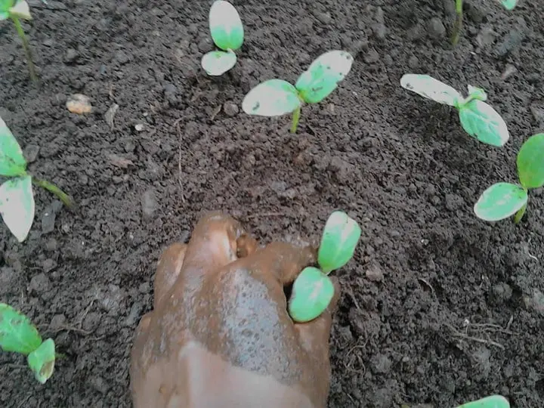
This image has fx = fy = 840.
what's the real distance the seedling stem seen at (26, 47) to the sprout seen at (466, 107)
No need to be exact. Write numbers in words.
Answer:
twenty-four centimetres
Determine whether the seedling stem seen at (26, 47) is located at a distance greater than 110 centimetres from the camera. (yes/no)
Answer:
no
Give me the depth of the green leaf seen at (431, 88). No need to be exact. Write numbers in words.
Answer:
forty-three centimetres
